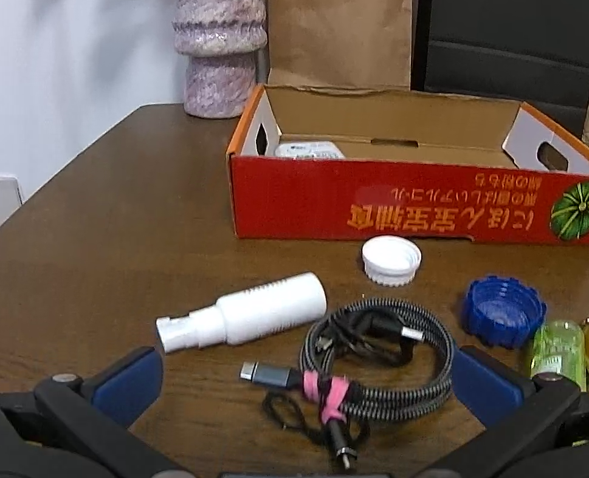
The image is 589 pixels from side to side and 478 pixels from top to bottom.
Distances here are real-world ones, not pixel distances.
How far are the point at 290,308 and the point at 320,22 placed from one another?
465mm

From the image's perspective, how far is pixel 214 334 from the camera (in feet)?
0.792

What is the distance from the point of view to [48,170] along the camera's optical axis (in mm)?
810

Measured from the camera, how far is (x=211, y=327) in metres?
0.241

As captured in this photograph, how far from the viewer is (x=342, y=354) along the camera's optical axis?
24.4 centimetres

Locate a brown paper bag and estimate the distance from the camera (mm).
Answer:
(340,14), 562 mm

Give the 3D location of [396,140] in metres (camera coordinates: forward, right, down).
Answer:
(0.529, 0.122, -0.119)

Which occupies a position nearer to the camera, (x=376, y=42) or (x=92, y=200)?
(x=92, y=200)

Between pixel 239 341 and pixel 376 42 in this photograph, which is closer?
pixel 239 341

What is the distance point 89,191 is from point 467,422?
392 millimetres

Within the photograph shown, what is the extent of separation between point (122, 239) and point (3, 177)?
2.270 feet

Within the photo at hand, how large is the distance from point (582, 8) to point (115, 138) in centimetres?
65.3

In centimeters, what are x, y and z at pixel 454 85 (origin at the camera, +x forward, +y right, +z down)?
(55.0, 21.0, -20.2)

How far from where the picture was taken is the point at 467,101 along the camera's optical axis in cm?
49.6

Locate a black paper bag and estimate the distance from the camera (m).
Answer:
[511,21], 0.495 m

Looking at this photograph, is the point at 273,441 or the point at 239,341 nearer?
the point at 273,441

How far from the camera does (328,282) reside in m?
0.306

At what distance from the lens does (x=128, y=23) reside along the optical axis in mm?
651

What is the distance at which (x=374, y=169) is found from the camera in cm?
31.1
